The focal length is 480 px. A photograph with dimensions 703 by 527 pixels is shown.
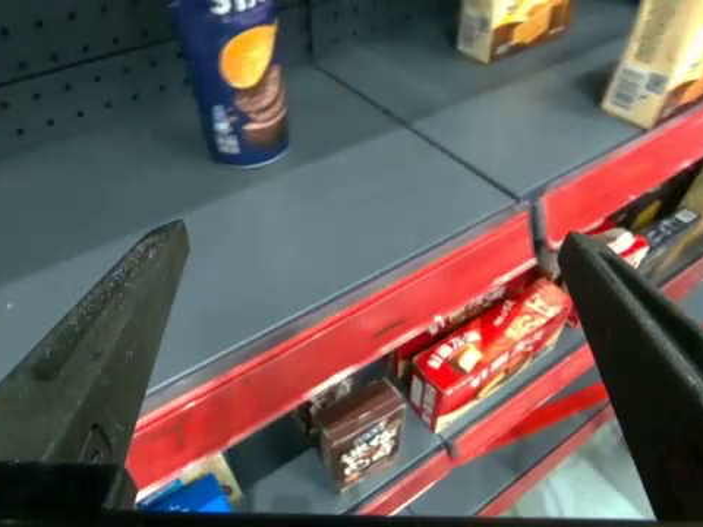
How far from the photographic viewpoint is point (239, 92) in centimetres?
33.6

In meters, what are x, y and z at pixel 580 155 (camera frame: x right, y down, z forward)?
(0.176, -0.082, 0.392)

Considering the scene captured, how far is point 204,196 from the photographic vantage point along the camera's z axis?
356 millimetres

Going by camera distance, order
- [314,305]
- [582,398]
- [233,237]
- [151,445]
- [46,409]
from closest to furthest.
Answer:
[46,409] → [151,445] → [314,305] → [233,237] → [582,398]

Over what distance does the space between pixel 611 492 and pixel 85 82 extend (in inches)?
49.32

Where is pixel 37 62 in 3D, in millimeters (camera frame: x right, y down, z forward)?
(-241, -154, 373)

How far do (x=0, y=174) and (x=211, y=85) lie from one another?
193mm

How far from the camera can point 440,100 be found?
45.2cm

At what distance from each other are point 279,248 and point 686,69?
12.97 inches

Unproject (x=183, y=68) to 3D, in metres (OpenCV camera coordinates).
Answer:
(-0.151, -0.174, 0.441)

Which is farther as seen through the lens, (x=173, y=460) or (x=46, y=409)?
(x=173, y=460)

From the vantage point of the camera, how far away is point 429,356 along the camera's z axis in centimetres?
62.4

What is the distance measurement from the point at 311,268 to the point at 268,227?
5.0 cm

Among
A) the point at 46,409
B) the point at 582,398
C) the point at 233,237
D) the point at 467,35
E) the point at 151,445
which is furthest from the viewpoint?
the point at 582,398

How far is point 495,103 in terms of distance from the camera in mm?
447

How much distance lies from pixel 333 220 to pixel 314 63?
247 millimetres

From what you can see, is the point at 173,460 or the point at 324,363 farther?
the point at 324,363

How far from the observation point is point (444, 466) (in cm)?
66.4

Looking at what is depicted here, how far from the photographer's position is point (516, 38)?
1.631 ft

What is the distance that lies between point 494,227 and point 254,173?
18.0 centimetres

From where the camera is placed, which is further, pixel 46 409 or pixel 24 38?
pixel 24 38

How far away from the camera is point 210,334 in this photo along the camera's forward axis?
26.9cm

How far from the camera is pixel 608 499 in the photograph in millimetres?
1101
